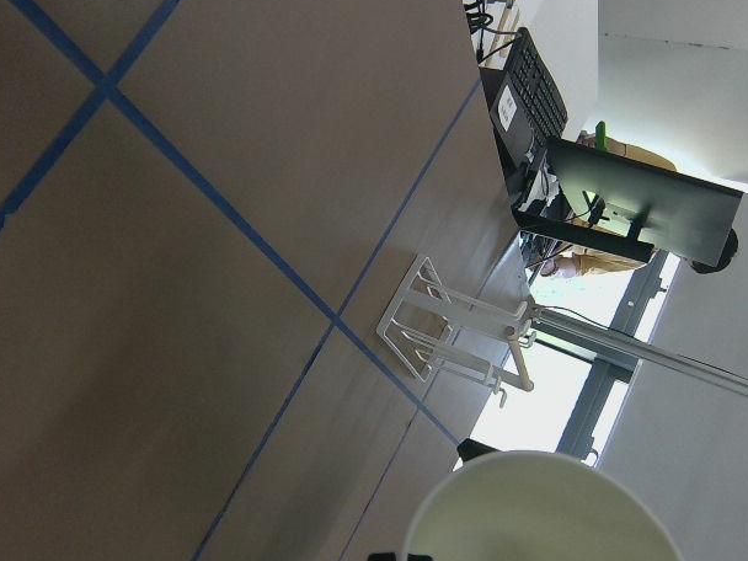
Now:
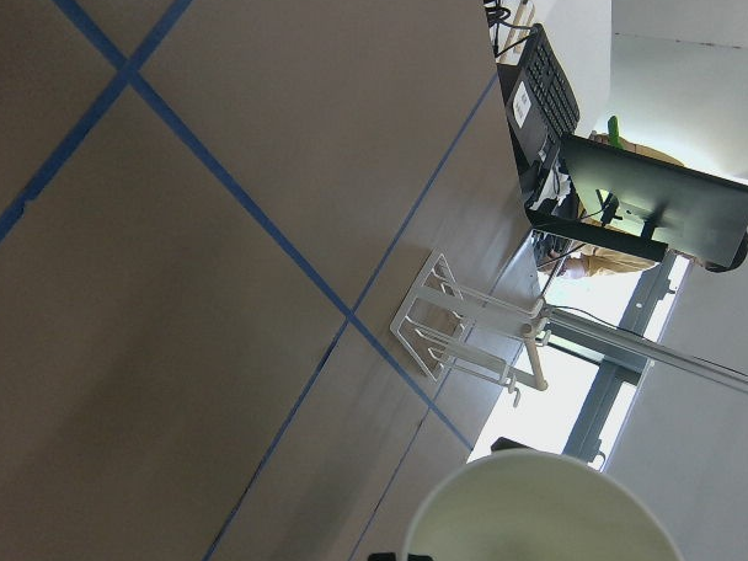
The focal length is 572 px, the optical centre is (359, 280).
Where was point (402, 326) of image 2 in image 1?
[389, 329]
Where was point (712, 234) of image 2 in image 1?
[697, 234]
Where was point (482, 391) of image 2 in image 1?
[472, 392]
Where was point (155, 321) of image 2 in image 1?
[138, 329]
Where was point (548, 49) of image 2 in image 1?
[533, 53]
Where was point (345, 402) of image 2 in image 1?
[331, 405]
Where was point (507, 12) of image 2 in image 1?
[490, 18]
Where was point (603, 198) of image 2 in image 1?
[590, 200]
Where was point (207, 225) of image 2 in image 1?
[188, 234]
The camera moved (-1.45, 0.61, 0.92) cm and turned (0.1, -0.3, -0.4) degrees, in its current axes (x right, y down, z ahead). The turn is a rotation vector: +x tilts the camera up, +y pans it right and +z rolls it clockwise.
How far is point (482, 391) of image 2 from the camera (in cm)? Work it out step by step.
Match in image 1: (472, 392)
Lens distortion: small
Without the rotation = (472, 392) rotated by (-0.1, 0.3, 0.4) degrees = (474, 394)
Parallax in x = 474 - 482 = -8 px, too small to triangulate
Estimated depth ≈ 126.5 cm
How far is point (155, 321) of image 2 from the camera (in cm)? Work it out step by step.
Match in image 1: (138, 329)
Lens distortion: small
Without the rotation = (138, 329) rotated by (-0.1, 0.3, 0.4) degrees = (141, 328)
Parallax in x = 141 - 155 = -14 px
Pixels from centre = 141 - 359 = -218 px
Depth = (focal length × move right - pixels from centre × move ahead) / parallax = (572 × (-1.45) - (-218) × 0.92) / (-14) = (-829.4 - (-200.56)) / (-14) = -628.84 / (-14) = 44.9 cm
